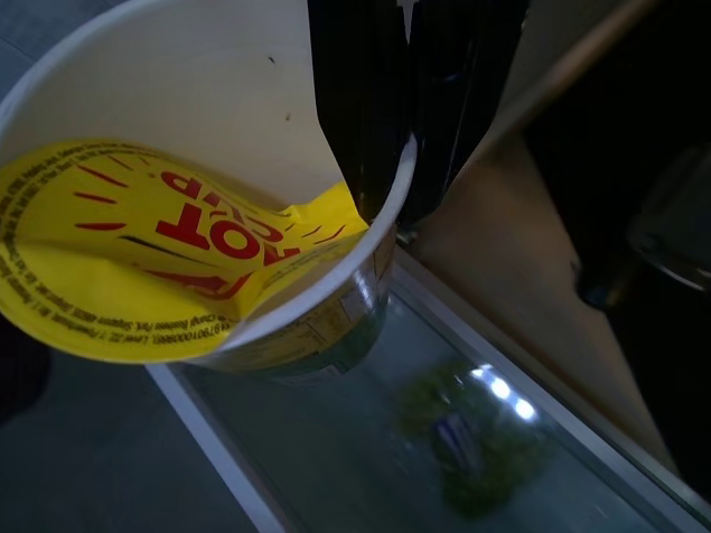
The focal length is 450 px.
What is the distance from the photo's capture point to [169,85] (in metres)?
0.12

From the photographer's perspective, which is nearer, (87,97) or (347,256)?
(347,256)

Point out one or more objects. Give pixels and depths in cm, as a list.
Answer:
- cup (211, 239): 12.9 cm

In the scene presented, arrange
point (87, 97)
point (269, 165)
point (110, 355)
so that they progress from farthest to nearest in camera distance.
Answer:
point (269, 165)
point (87, 97)
point (110, 355)

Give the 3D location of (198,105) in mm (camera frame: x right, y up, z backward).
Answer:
(-44, 45, -126)

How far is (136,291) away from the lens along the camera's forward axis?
2.75 inches

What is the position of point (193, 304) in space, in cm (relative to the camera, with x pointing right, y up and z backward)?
(-2.6, -0.6, -7.2)

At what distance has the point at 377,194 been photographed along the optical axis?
0.279 ft

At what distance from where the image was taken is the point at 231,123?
133 mm

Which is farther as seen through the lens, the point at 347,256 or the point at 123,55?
the point at 123,55

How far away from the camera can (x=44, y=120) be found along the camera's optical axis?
9.4cm

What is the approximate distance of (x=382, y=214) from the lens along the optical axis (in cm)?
7.4

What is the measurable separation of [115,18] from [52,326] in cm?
7.6

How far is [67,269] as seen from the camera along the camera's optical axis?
0.07 meters

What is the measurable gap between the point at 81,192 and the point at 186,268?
0.03 meters

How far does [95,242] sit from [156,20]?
0.193 ft

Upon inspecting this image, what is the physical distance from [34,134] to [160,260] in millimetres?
36

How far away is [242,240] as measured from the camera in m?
0.15
